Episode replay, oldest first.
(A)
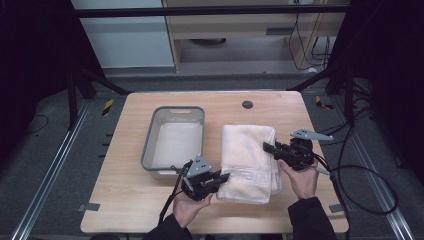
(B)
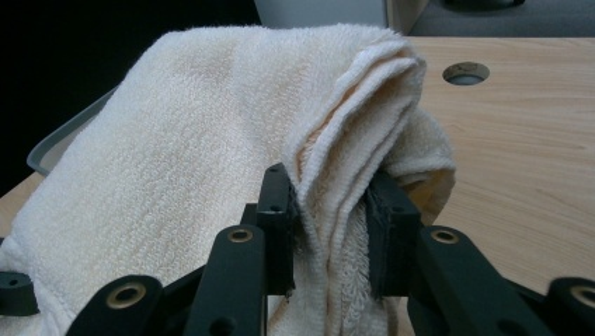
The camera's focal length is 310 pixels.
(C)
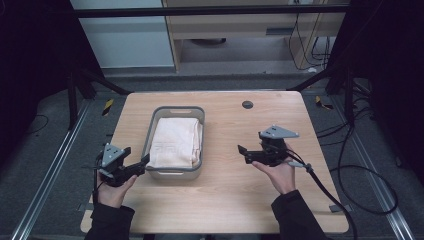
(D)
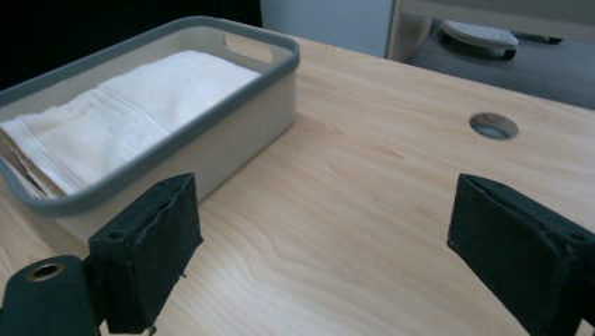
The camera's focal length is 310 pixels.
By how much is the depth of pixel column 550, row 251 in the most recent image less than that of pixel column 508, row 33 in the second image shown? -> 49.8 inches
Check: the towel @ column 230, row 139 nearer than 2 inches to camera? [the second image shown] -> no
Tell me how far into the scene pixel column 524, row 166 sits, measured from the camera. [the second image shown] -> ~10.2 inches
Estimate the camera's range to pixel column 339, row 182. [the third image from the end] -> ~3.1 inches
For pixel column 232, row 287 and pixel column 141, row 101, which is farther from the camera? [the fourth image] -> pixel column 141, row 101
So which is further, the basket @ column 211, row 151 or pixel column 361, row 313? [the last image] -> the basket @ column 211, row 151
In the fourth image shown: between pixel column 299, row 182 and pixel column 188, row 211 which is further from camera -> pixel column 299, row 182
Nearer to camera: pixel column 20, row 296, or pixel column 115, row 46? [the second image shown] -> pixel column 20, row 296
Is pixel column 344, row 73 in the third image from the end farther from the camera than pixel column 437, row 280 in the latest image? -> no
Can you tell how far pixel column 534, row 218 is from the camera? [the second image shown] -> ~8.9 inches
